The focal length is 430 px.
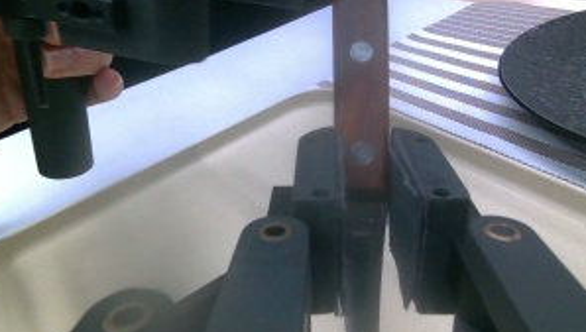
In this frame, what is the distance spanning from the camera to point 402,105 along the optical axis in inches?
12.18

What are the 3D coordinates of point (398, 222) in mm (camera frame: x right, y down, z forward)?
(22, 12, 87)

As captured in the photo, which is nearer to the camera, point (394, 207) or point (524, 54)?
point (394, 207)

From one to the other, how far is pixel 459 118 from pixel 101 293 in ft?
0.768

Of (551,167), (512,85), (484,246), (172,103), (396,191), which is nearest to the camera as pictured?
(484,246)

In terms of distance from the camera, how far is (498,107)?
276 mm

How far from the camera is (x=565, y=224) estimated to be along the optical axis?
0.185 meters

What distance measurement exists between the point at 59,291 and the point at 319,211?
0.687 ft

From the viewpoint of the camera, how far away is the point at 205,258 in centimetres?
22.8

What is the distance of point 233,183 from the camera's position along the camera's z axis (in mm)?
276

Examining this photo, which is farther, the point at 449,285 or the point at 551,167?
the point at 551,167

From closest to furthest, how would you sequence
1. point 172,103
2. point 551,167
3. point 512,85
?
1. point 551,167
2. point 512,85
3. point 172,103

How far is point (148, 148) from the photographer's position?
34.5cm

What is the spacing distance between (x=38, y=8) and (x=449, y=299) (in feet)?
0.373

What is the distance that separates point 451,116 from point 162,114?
251mm

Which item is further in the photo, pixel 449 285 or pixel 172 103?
pixel 172 103

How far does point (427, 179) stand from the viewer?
78 millimetres

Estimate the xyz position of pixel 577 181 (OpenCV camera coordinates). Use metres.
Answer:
(0.145, 0.008, 0.207)

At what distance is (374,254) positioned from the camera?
0.306ft

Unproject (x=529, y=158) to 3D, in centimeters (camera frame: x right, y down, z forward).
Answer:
(13.3, -0.4, 23.0)

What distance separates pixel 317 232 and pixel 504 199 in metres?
0.164

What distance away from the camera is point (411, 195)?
0.079 m
